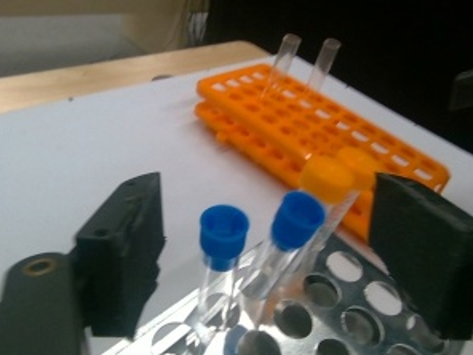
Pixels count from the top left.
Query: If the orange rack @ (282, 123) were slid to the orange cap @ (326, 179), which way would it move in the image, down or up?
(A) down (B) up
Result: (A)
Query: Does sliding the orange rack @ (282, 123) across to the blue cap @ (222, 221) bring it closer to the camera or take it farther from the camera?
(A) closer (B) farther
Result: (A)
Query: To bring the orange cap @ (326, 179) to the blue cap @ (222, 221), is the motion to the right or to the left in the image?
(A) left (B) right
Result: (A)
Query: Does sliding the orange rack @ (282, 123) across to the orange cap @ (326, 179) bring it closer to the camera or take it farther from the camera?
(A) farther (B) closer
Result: (B)
